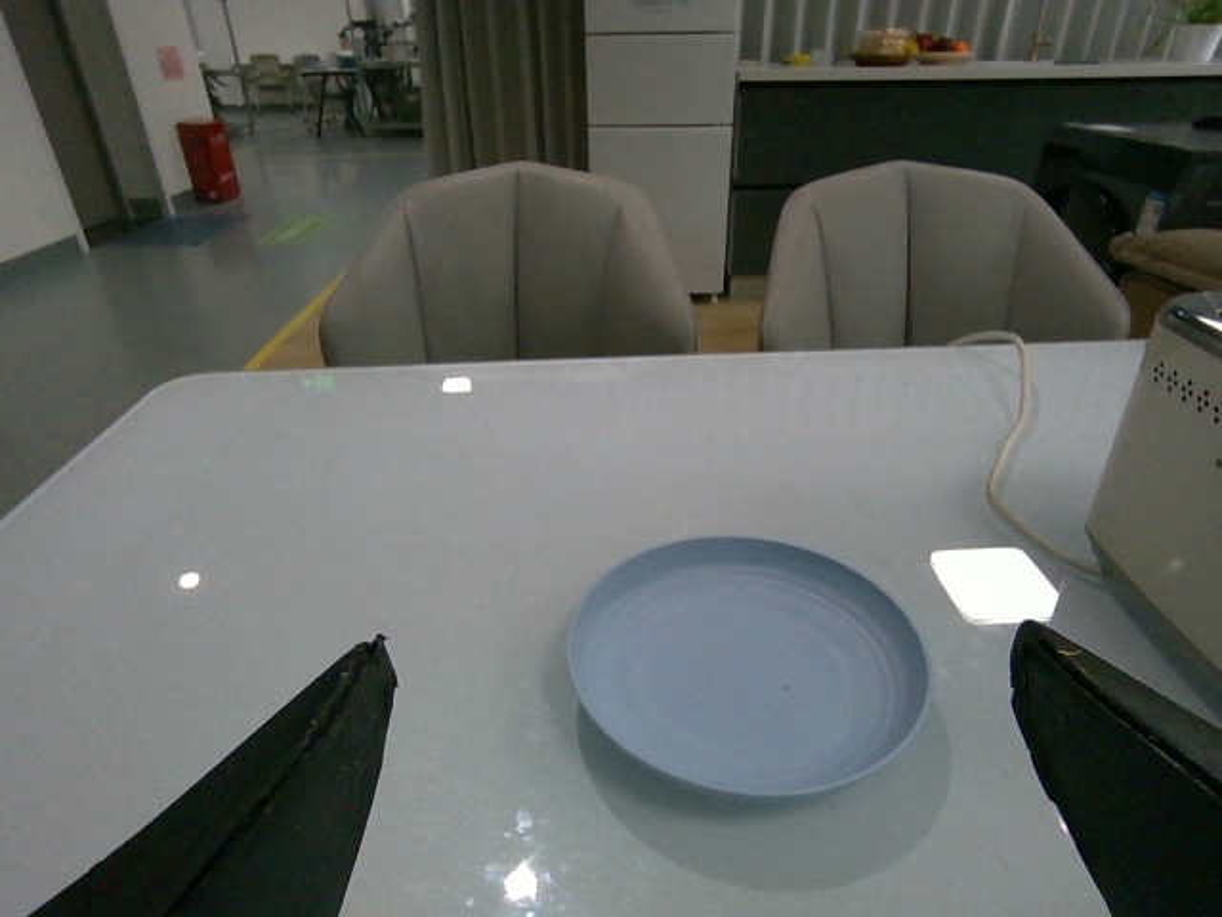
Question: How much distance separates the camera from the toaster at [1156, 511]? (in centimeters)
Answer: It's about 44.5 centimeters away.

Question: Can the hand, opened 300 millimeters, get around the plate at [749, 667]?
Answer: Yes.

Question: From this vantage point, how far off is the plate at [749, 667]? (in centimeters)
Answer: The camera is 43.5 centimeters from the plate at [749, 667].

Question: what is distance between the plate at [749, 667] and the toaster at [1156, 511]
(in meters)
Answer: Somewhere around 0.258 meters.

